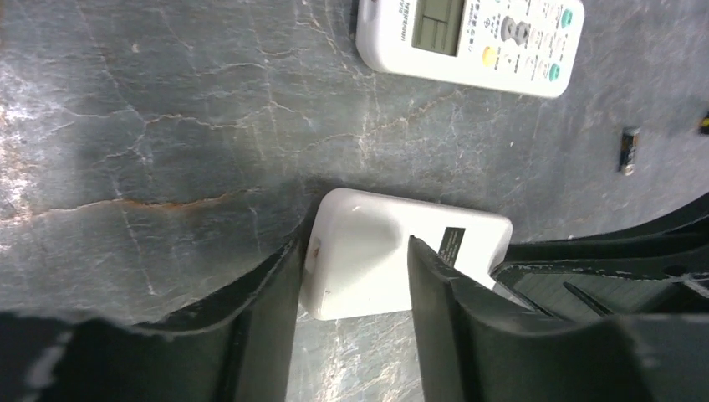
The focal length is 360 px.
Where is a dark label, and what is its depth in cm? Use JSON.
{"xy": [454, 234], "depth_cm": 18.0}
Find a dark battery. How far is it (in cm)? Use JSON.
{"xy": [631, 131], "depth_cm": 29.6}
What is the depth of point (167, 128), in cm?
11.3
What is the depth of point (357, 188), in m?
0.161
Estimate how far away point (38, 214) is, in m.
0.101
